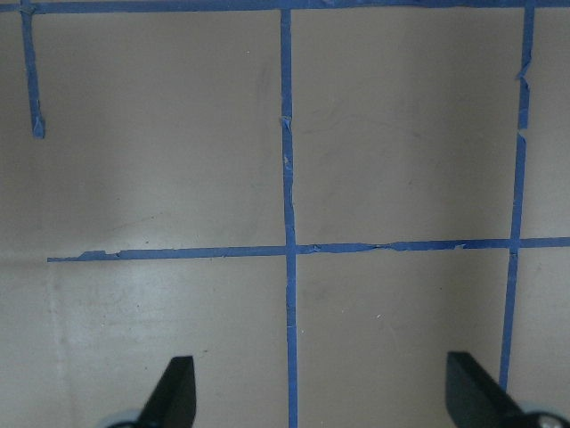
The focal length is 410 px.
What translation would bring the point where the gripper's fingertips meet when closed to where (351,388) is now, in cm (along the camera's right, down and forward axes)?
(5.7, 13.7, 29.9)

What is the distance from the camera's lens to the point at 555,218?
0.43 m

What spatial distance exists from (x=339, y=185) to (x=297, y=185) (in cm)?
4.4

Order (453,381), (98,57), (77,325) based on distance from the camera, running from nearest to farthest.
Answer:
(453,381) → (98,57) → (77,325)

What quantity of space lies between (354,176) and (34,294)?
1.161 feet

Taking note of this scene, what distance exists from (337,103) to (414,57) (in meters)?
0.09

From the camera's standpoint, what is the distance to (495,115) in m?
0.41

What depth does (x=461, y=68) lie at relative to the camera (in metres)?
0.40

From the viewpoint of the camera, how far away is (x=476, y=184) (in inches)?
16.69

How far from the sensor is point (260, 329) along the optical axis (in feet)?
1.45

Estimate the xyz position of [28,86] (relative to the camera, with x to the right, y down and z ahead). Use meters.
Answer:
(-0.250, -0.120, 0.392)

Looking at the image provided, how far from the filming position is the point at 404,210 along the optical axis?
0.43 meters

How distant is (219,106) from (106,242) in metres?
0.18

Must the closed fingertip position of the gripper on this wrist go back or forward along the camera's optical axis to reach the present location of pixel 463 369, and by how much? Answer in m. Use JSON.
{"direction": "back", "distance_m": 0.028}

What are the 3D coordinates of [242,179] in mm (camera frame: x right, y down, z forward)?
(-48, -32, 415)

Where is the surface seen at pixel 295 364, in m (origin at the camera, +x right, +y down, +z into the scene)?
(0.005, 0.167, 0.451)

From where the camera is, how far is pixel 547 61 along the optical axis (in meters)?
0.41

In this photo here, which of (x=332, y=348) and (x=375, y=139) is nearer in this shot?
(x=375, y=139)

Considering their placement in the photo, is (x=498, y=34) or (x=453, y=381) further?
(x=498, y=34)

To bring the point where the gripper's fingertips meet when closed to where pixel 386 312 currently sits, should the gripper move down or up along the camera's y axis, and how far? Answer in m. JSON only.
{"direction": "down", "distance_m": 0.049}

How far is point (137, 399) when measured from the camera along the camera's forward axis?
1.482 ft

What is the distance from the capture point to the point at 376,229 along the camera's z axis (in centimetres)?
42.8

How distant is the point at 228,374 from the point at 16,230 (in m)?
0.27

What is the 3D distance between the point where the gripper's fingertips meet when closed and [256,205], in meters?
0.27

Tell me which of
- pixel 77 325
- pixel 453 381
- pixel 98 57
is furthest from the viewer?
pixel 77 325

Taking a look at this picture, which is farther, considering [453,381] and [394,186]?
[394,186]

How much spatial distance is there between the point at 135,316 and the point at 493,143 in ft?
1.35
